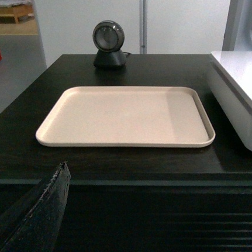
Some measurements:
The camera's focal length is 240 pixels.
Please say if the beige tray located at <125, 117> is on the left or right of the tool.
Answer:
Left
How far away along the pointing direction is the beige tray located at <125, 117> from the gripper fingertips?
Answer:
Around 32 centimetres
